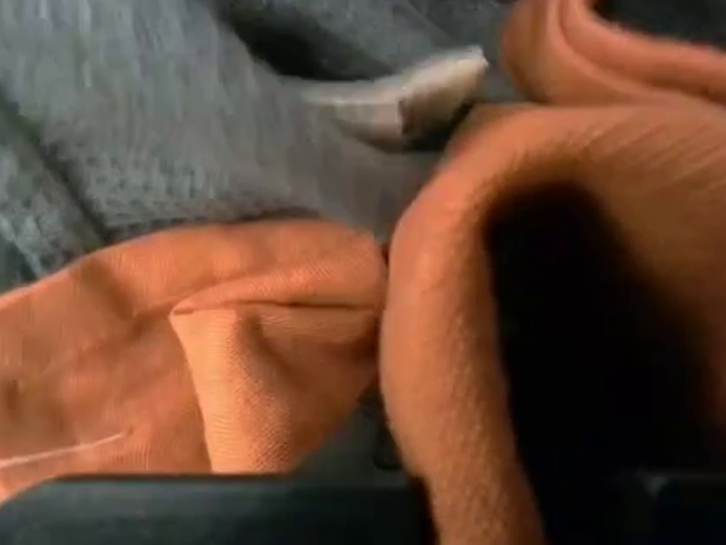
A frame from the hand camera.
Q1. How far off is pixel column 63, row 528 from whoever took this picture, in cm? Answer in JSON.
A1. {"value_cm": 3.7}

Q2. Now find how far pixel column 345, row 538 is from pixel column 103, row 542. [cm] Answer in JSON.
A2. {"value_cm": 1.6}

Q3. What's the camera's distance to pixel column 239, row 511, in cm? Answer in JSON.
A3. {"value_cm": 3.6}

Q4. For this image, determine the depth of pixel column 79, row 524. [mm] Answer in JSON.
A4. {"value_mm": 37}

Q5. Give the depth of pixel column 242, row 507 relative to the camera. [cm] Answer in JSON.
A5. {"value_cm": 3.6}

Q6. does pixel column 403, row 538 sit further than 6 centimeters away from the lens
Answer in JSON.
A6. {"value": false}

